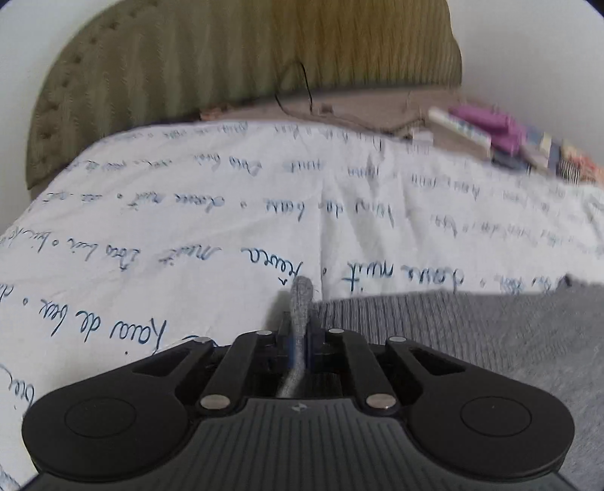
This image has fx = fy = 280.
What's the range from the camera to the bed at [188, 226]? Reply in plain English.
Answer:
Maybe 20.1 cm.
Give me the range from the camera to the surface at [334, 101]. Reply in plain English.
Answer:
Approximately 69.4 cm.
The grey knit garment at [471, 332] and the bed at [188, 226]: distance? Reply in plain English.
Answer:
roughly 20.3 cm
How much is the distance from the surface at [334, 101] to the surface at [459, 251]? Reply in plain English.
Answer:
Approximately 65.1 cm.
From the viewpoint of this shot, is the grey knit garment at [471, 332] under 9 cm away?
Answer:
No.
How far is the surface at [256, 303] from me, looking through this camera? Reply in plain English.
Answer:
I'd estimate 15.5 cm.
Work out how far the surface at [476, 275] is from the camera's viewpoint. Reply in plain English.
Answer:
Approximately 17.2 cm.
